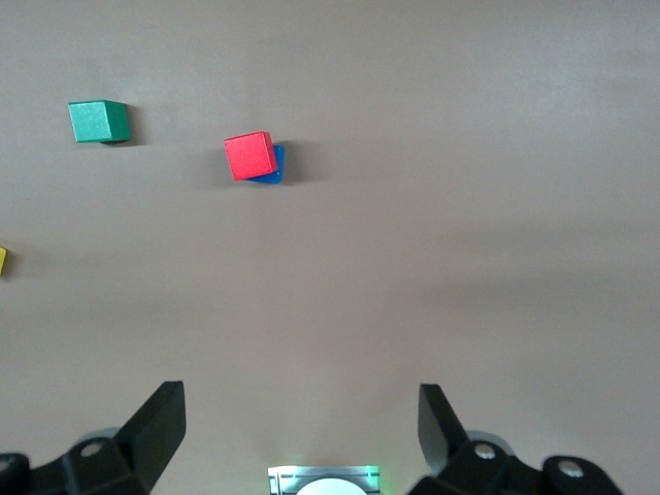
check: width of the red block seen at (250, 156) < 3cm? No
